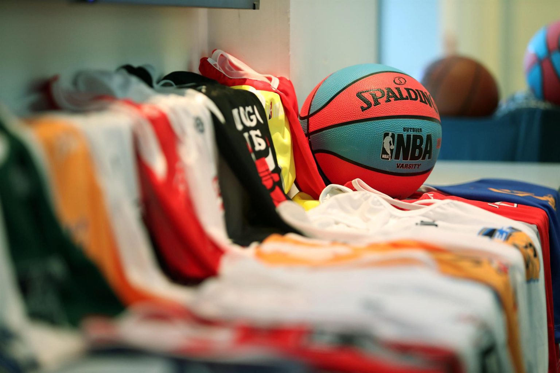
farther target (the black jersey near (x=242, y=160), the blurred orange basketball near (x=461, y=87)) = the blurred orange basketball
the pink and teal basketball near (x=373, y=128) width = 0.8ft
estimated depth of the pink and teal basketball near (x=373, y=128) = 5.4ft
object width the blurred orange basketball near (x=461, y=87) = 0.8ft
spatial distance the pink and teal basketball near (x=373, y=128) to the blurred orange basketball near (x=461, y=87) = 4.2ft
